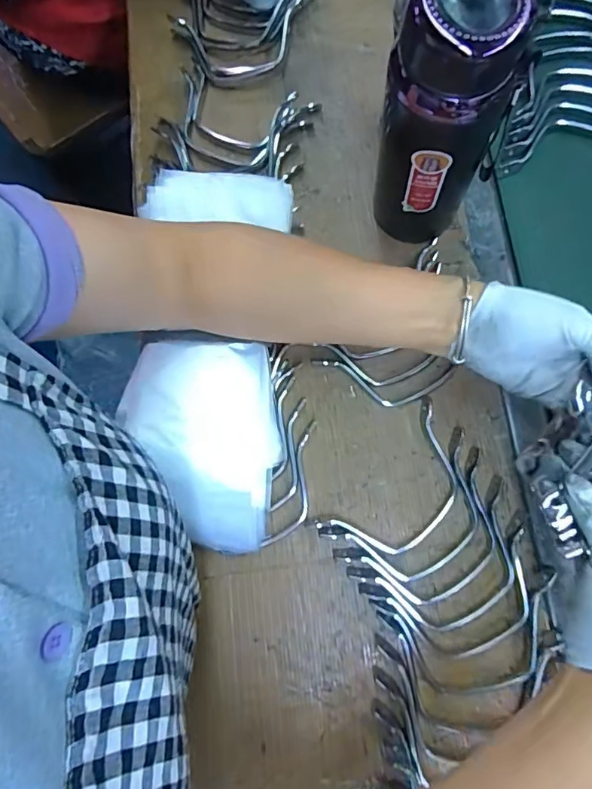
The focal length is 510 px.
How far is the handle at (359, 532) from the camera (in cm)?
42.4
